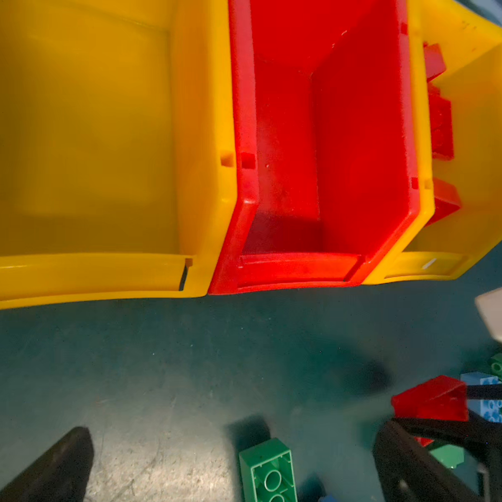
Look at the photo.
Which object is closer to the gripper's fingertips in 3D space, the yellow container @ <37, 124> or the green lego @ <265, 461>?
The green lego
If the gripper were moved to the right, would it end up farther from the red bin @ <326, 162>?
No
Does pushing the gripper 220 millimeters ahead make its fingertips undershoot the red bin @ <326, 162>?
No
